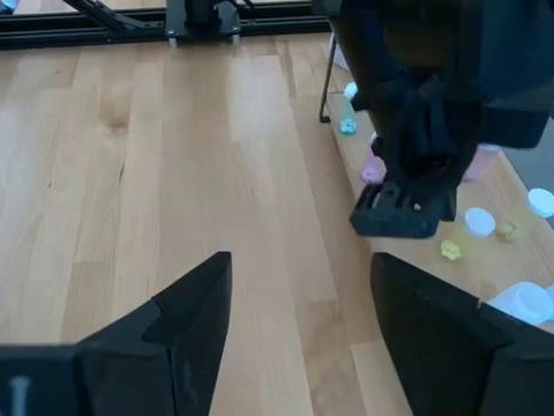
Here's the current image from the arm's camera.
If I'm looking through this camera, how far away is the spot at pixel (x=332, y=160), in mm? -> 505 millimetres.
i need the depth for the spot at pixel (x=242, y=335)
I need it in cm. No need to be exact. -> Close to 37 centimetres.
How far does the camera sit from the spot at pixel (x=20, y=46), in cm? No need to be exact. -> About 61 centimetres.
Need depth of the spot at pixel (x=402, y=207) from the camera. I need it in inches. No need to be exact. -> Around 9 inches.
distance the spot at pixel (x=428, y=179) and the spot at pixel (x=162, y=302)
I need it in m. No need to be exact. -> The distance is about 0.22 metres.
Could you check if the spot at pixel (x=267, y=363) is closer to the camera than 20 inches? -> Yes.
